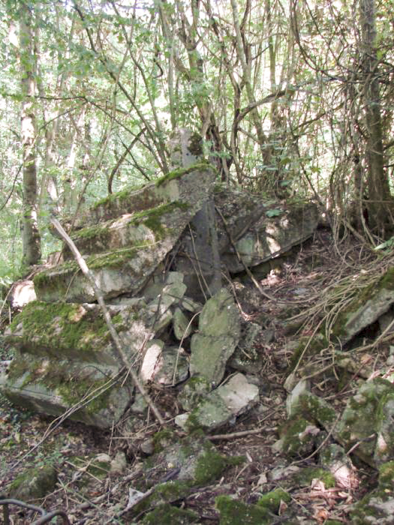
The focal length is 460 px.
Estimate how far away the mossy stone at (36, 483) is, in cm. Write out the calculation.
Edges: (8, 488), (57, 480)
Actual size ≈ 32.4 cm
Size in the image = √((57 - 8)² + (488 - 480)²) = 50 px
Distance from the camera = focal length × actual size / size in the image = 460 × 32.4 / 50 = 298.1 cm
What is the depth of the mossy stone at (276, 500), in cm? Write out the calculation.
Edges: (282, 488), (265, 508)
Actual size ≈ 14.4 cm
Size in the image = √((282 - 265)² + (508 - 488)²) = 26 px
Distance from the camera = focal length × actual size / size in the image = 460 × 14.4 / 26 = 254.8 cm
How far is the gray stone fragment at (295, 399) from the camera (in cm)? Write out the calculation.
Edges: (308, 381), (286, 412)
Actual size ≈ 28.1 cm
Size in the image = √((308 - 286)² + (412 - 381)²) = 38 px
Distance from the camera = focal length × actual size / size in the image = 460 × 28.1 / 38 = 340.2 cm
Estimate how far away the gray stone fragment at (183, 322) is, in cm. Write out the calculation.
Edges: (178, 306), (181, 342)
Actual size ≈ 32.0 cm
Size in the image = √((181 - 178)² + (342 - 306)²) = 36 px
Distance from the camera = focal length × actual size / size in the image = 460 × 32.0 / 36 = 408.9 cm
